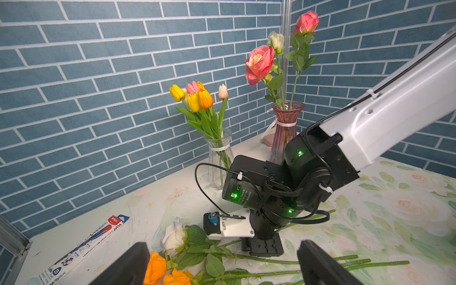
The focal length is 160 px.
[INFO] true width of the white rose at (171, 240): 5.1 cm
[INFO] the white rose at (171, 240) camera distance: 34.5 cm
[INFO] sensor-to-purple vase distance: 51.7 cm
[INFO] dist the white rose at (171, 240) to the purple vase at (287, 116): 46.4 cm
